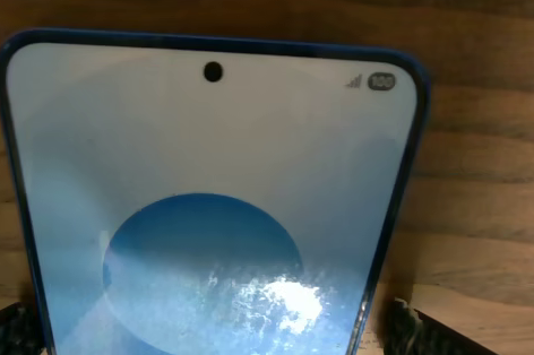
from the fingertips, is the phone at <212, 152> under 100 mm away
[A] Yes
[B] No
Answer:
[A]
